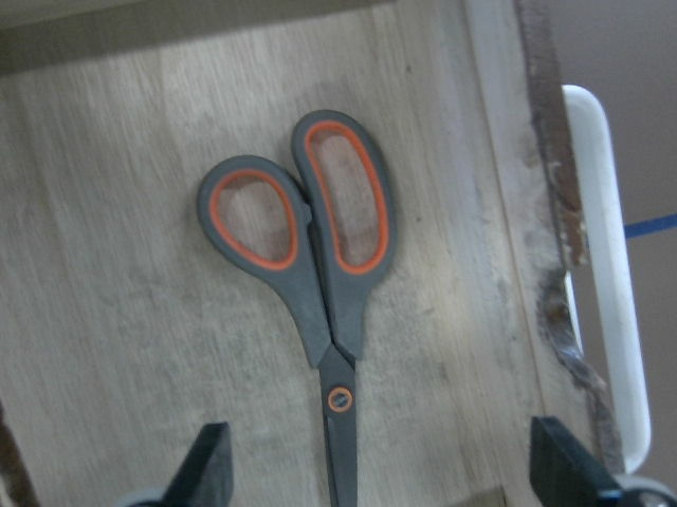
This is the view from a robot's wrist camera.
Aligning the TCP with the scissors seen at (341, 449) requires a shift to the left.
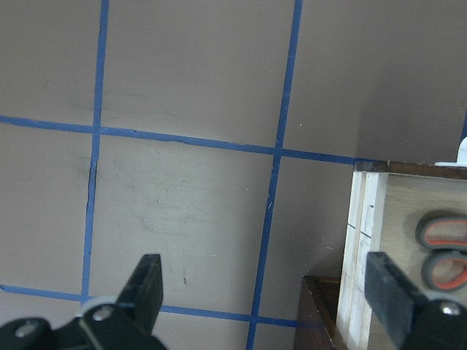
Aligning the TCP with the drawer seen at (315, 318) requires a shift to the right.
